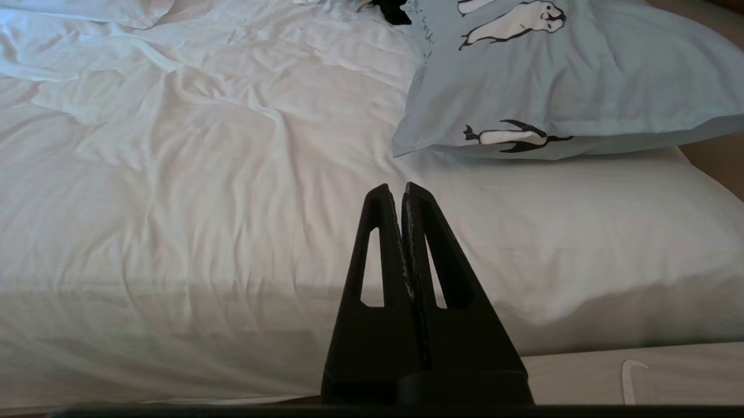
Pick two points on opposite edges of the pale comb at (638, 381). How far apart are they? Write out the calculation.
Physical span ~ 2.8 cm
Endpoints: (621, 383), (650, 380)
Span in pixels = sqrt((650 - 621)**2 + (383 - 380)**2) = 29 px
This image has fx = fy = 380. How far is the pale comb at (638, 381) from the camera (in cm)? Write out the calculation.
Distance from the camera = focal length * physical span / span in pixels = 380 * 2.8 / 29 = 36.7 cm
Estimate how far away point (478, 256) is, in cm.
37.7
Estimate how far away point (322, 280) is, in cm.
36.5
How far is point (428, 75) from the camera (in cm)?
42.8
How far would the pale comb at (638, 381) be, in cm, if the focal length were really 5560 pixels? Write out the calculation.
Distance from the camera = focal length * physical span / span in pixels = 5560 * 2.8 / 29 = 536.8 cm
